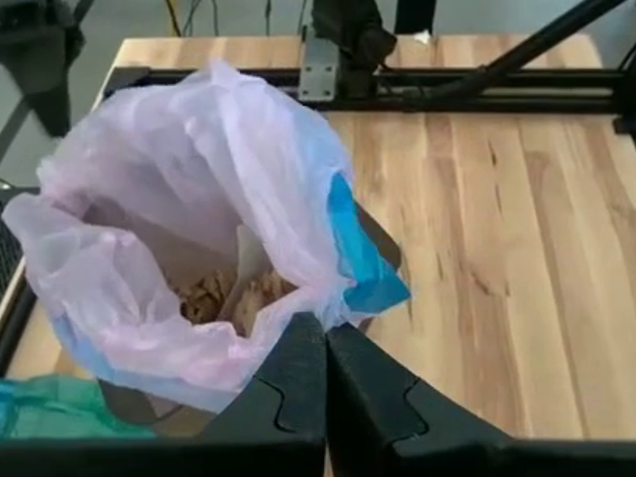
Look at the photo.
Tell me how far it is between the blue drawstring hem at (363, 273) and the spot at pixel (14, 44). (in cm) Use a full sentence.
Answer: distance from the blue drawstring hem at (363, 273) to the spot at pixel (14, 44) is roughly 33.1 cm
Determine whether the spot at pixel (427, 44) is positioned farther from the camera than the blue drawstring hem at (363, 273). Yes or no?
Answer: Yes
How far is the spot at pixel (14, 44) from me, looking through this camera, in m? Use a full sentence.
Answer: The depth of the spot at pixel (14, 44) is 0.328 m.
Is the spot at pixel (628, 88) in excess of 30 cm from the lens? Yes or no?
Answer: Yes
